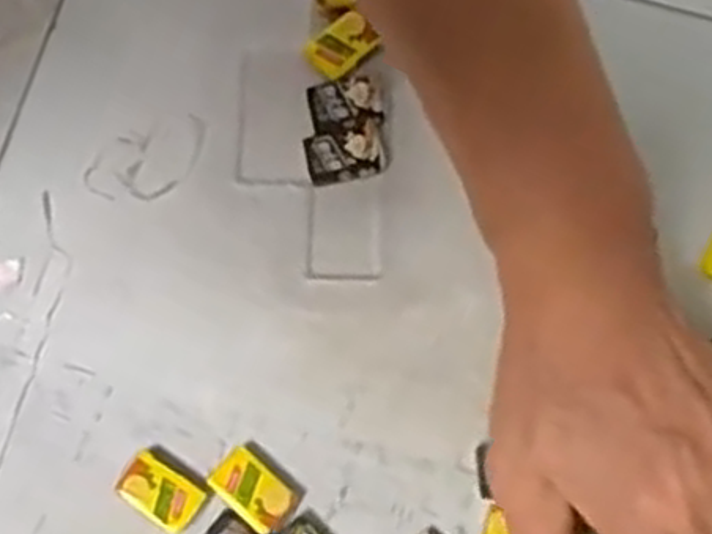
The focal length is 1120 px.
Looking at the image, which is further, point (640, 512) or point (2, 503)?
point (2, 503)

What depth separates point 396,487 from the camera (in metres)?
0.367

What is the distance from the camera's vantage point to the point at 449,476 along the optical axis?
0.369 meters

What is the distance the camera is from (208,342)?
379mm

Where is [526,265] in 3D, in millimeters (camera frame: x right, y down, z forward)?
(48, 0, 315)

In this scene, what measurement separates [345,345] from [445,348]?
3.4cm

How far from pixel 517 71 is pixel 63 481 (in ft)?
0.646

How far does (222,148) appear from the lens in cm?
39.3

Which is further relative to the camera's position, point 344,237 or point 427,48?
point 344,237

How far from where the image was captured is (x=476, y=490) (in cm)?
36.7

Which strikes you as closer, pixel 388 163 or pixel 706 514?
pixel 706 514

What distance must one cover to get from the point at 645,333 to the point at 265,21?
182 mm

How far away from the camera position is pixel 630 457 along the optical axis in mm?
311

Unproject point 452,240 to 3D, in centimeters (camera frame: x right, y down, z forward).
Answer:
(3.4, -0.9, 38.9)

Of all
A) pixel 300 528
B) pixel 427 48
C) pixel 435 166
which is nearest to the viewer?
pixel 427 48

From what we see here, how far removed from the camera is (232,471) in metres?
0.360

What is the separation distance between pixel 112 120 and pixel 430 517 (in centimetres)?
17.7

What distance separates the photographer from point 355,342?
14.87 inches

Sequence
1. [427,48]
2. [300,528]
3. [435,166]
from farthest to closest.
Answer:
[435,166], [300,528], [427,48]

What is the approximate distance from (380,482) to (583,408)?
8.3cm

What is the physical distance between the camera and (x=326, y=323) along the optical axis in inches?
14.92

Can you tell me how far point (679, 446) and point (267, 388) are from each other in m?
0.138

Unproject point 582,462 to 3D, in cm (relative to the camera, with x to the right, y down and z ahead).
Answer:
(6.4, 5.6, 31.7)
